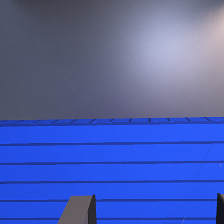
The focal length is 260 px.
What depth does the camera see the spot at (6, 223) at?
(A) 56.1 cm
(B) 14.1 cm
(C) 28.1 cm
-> (C)
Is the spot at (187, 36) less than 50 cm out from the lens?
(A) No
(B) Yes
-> (A)
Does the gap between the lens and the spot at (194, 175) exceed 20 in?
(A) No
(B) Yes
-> (A)
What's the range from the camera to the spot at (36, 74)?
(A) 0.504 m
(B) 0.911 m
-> (B)
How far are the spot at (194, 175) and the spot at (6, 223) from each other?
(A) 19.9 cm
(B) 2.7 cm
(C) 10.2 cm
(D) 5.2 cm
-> (A)
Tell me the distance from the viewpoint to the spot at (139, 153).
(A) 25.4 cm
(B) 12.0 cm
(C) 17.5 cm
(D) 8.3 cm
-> (A)
